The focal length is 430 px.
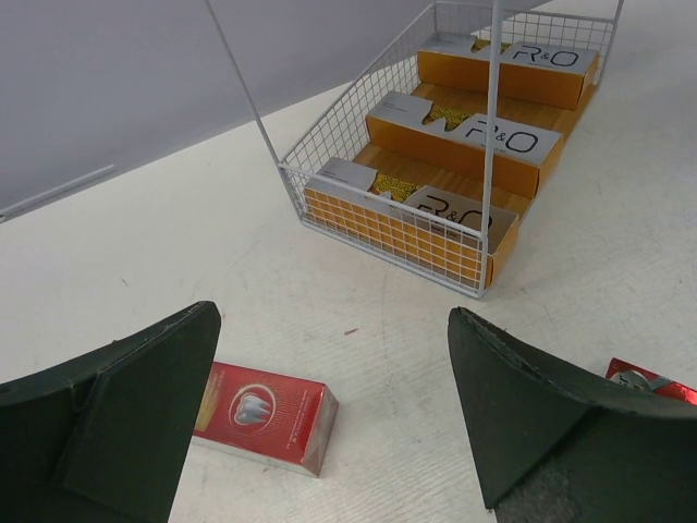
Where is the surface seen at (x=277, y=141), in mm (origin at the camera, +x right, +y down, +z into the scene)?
(-86, -157, 536)

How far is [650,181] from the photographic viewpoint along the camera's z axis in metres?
0.386

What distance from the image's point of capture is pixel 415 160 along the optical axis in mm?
445

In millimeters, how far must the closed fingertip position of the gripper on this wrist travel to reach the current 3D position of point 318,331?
222

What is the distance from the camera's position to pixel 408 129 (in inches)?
16.50

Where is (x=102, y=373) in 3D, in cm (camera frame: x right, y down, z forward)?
(-4.7, 2.1, 8.2)

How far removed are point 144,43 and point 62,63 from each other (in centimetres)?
9.5

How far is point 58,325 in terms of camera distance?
0.433 metres

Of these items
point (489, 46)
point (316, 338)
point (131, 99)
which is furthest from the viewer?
point (131, 99)

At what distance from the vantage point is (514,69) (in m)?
0.443

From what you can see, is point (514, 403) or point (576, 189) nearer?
point (514, 403)

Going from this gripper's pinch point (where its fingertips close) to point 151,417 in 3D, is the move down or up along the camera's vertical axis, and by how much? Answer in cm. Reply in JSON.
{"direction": "down", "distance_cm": 1.8}

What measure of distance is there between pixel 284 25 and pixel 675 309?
0.524m

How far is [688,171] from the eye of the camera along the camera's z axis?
384mm

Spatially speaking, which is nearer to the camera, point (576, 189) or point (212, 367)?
point (212, 367)

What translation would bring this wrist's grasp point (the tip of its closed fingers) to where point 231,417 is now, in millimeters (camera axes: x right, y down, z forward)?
(-75, 88, 147)

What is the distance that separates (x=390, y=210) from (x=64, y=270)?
38.0 centimetres

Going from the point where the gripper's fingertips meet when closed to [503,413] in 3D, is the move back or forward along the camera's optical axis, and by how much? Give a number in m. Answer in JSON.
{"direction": "back", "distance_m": 0.050}

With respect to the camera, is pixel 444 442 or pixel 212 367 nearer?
pixel 444 442

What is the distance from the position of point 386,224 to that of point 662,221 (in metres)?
0.236

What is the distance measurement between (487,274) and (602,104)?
27.9 centimetres

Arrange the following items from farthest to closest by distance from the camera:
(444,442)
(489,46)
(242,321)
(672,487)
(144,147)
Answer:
(144,147)
(489,46)
(242,321)
(444,442)
(672,487)

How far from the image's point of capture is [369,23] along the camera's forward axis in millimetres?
579

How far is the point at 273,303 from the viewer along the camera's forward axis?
1.290 feet

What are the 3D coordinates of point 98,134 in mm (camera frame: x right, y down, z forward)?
(-328, -174, 561)

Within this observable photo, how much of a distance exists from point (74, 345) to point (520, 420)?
1.452ft

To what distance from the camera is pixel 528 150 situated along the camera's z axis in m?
0.364
